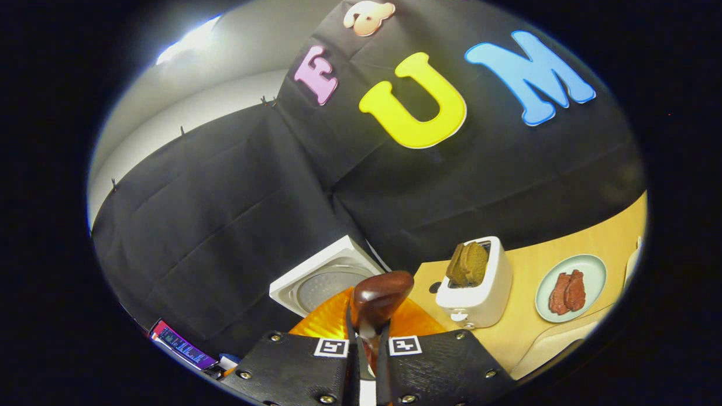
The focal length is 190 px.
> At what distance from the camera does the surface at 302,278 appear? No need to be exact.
about 312 mm
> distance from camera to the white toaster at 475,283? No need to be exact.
about 286 mm
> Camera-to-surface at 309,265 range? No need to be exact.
about 315 mm
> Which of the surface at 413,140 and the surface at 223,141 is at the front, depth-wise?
the surface at 413,140
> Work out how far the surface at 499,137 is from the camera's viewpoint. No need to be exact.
about 359 mm
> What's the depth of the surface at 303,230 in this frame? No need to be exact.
about 839 mm
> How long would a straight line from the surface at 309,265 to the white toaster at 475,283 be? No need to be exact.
about 326 mm
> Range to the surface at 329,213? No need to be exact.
about 786 mm
